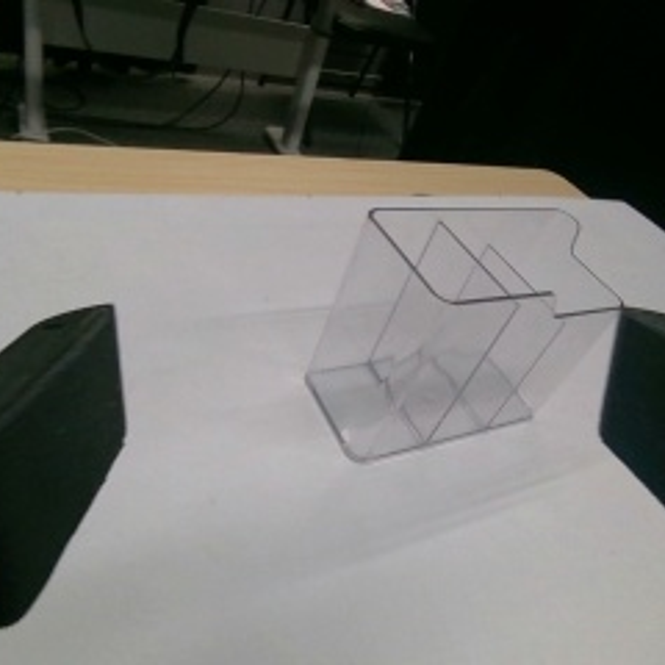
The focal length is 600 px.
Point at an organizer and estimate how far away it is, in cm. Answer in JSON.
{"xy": [472, 308], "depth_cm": 22.6}
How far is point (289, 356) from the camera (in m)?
0.325
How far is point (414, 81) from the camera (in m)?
2.216
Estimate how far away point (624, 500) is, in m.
0.318
